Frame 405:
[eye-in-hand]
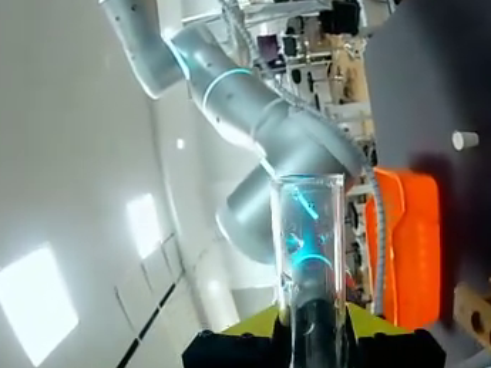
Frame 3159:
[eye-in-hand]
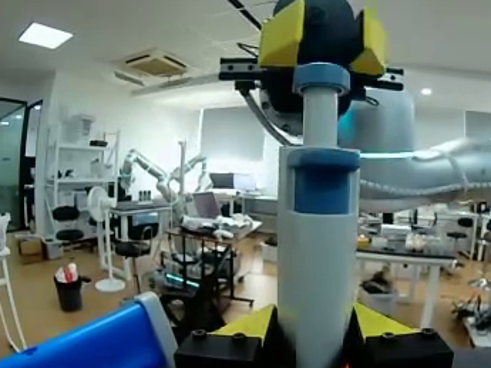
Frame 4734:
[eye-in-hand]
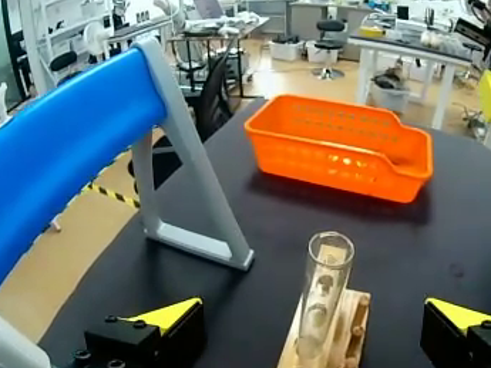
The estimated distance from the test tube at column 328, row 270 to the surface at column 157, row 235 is 0.33 metres.
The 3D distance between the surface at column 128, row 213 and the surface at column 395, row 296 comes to 1.61 metres.
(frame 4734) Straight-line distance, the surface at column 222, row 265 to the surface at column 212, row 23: 1.90 metres.
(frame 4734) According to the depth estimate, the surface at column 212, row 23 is 1.84 metres from the camera.
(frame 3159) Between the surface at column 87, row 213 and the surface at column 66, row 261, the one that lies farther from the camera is the surface at column 87, row 213.
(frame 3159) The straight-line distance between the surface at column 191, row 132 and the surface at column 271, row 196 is 2.46 metres.
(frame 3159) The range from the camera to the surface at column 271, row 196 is 5.64 metres.
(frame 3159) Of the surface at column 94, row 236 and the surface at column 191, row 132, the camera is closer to the surface at column 94, row 236.
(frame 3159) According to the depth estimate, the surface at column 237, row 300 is 2.58 metres from the camera.
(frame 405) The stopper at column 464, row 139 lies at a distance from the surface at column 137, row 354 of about 2.94 metres.
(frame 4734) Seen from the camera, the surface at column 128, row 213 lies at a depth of 1.66 metres.
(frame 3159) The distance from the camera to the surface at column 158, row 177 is 2.80 metres.
